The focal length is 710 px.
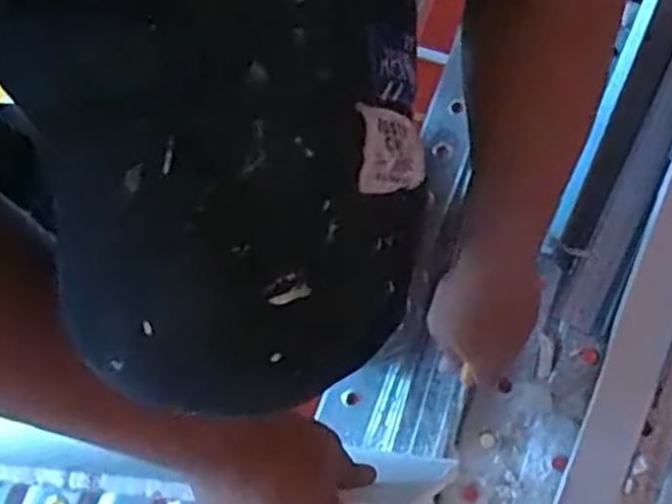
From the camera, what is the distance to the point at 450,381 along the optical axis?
0.63 meters

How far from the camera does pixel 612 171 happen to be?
664mm

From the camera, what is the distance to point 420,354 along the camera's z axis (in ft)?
2.17

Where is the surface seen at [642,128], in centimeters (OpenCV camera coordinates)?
(30.3, -12.4, 66.2)

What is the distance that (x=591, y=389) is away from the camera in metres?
0.62

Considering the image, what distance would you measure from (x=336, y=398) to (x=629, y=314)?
0.946ft

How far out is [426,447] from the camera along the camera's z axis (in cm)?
63.8

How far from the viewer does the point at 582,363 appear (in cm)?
62.9

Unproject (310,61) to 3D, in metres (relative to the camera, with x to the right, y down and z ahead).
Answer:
(-0.007, -0.079, 0.310)

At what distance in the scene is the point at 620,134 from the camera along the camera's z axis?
673mm

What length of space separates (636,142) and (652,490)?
0.33 meters

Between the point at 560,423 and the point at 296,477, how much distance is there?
270mm

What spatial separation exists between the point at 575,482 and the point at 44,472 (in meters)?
0.41

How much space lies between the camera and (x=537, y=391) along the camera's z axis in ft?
2.08

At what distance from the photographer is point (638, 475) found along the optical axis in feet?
1.94

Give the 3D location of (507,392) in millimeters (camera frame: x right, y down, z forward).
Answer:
(163, 133, 650)
